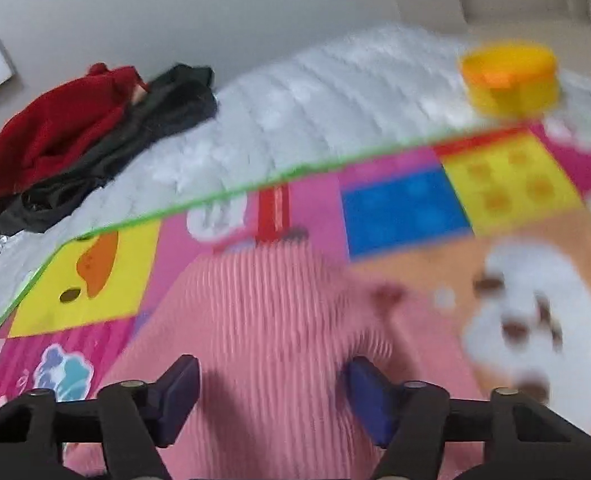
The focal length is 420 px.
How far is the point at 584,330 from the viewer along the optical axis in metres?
0.201

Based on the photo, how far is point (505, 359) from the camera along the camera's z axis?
0.210m

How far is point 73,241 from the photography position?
480 mm

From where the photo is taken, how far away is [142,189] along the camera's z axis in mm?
621

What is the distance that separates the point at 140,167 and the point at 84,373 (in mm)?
466

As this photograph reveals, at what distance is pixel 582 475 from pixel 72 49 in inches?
50.14

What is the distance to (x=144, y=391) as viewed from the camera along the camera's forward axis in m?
0.090

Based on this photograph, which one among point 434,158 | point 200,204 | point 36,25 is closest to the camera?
point 434,158

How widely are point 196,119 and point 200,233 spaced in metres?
0.455

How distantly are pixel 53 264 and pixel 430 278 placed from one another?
0.435m

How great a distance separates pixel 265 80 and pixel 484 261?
2.385 feet

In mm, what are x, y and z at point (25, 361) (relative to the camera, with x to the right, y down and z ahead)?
(-279, 123, 356)

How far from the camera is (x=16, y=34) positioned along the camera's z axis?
896 millimetres

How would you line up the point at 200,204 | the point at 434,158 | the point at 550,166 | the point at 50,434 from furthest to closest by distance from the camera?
the point at 200,204
the point at 434,158
the point at 550,166
the point at 50,434

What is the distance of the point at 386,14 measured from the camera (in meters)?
1.074

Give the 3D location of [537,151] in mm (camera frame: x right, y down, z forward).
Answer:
(218, -82, 327)

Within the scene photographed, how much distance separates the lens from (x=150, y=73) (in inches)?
41.65

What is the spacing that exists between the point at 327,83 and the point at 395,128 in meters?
0.278

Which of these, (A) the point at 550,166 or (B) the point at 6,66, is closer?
(A) the point at 550,166

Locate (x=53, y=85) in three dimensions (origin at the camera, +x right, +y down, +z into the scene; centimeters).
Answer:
(-68.6, -45.8, 100.5)

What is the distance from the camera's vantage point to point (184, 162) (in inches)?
25.31

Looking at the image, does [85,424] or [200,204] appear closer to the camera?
[85,424]

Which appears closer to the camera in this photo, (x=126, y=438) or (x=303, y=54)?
(x=126, y=438)
